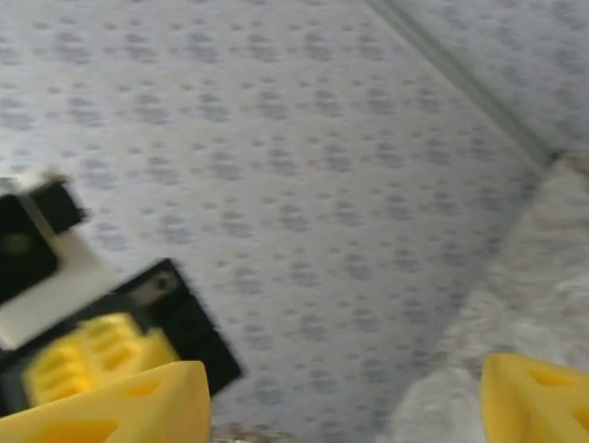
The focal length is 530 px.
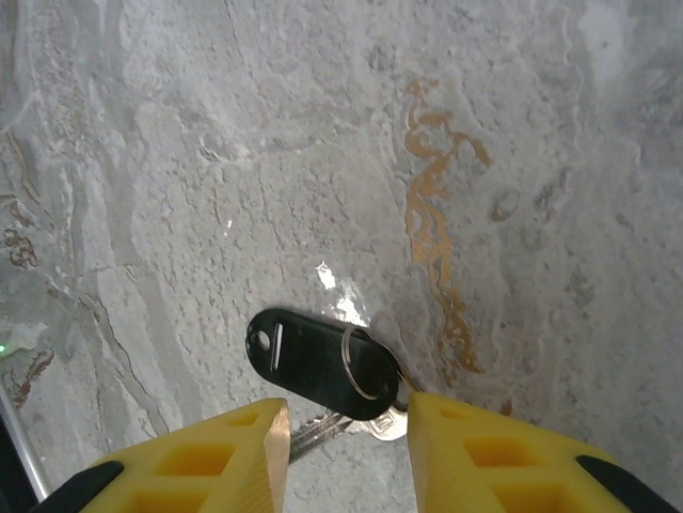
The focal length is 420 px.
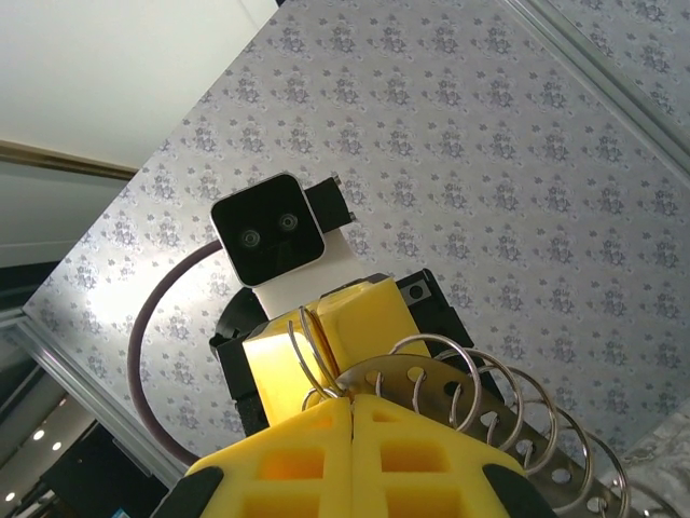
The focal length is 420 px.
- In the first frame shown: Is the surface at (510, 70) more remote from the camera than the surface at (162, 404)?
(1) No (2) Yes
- 2
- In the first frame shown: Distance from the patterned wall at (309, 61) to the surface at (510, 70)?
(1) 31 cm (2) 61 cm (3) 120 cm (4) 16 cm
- 1
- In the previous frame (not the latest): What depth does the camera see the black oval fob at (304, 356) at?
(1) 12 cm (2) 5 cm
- 1
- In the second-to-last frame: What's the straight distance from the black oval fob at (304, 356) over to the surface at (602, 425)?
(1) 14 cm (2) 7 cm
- 2
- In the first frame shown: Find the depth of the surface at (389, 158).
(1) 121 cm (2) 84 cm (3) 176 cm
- 2
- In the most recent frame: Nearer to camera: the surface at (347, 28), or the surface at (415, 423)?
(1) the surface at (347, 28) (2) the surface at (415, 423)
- 2
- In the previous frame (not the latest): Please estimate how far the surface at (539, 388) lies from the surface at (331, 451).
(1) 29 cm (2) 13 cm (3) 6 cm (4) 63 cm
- 3
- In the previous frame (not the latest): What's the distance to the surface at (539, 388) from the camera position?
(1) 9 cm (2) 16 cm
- 1
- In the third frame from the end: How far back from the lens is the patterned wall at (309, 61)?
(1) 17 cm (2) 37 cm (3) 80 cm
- 3
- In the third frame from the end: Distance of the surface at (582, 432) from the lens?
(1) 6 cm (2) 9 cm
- 1
